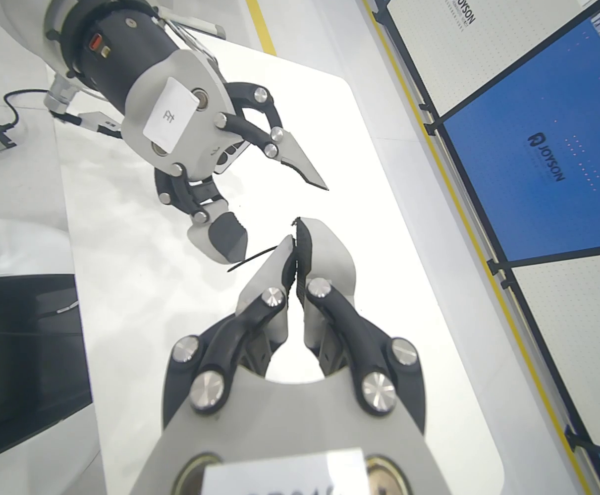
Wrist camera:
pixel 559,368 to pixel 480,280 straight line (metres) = 0.869
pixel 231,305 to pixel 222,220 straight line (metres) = 0.168
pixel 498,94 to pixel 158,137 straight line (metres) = 2.527
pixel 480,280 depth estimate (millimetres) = 1781
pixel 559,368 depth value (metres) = 1.731
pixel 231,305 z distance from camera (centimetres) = 29.8
